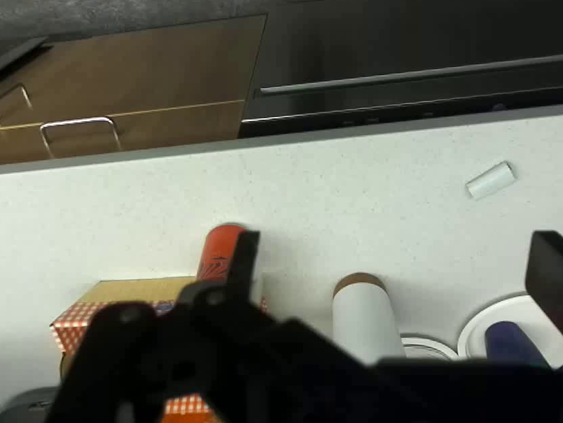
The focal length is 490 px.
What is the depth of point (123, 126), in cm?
73.7
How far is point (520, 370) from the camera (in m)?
0.094
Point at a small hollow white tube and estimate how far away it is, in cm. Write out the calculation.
Pixel: (490, 180)
Edge pixels: (468, 194), (513, 169)
Size in pixels = √((513 - 468)² + (194 - 169)²) = 51 px
Physical size ≈ 5.8 cm
Depth = focal length × physical size / size in pixels = 490 × 5.8 / 51 = 55.7 cm
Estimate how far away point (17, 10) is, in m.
1.423
